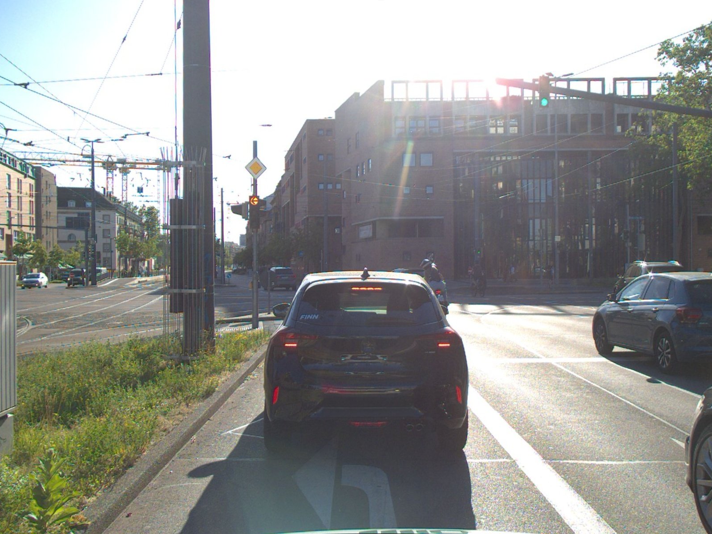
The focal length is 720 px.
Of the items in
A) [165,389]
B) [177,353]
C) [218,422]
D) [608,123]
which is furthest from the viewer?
[608,123]

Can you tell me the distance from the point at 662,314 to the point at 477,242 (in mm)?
56495

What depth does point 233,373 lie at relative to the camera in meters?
9.63

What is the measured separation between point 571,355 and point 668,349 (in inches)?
87.1

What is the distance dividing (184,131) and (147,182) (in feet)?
110

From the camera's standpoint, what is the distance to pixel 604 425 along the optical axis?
688 cm

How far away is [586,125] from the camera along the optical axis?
243 feet

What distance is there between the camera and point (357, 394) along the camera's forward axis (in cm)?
552

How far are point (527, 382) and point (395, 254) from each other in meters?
65.4

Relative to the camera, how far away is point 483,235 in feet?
217

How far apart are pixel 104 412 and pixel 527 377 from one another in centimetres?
555

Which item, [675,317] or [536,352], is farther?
[536,352]

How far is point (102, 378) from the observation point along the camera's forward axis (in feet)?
32.0

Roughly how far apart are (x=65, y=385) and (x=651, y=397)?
706cm

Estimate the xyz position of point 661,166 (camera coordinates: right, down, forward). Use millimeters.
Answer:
(23057, -7232, 53432)

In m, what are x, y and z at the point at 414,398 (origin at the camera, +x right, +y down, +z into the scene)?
(0.45, 0.96, 5.51)

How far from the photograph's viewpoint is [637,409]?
778cm

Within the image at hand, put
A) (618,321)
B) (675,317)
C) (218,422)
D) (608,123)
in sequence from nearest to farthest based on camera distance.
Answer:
(218,422) → (675,317) → (618,321) → (608,123)

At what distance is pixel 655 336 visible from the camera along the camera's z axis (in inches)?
428

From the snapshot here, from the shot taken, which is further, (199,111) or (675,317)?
(199,111)

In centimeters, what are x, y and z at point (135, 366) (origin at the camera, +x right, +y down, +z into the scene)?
(-306, 131, 1009)

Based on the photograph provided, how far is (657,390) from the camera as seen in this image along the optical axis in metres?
9.09

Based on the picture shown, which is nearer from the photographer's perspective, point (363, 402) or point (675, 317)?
point (363, 402)
